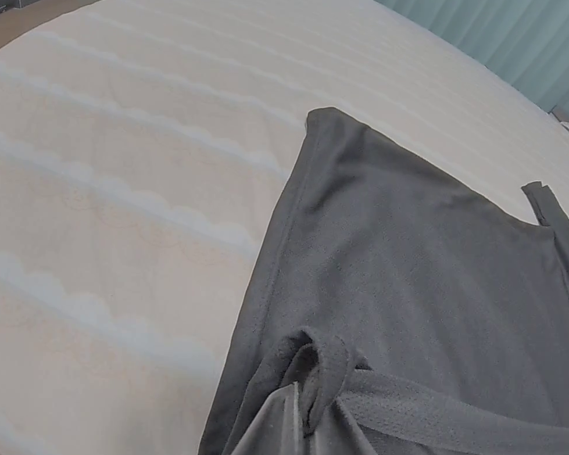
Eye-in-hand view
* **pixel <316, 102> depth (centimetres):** 33.1
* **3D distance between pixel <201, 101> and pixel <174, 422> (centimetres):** 25.7
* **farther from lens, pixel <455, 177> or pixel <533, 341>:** pixel <455, 177>
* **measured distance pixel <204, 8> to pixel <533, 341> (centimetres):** 62.0
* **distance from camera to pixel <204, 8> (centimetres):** 42.5
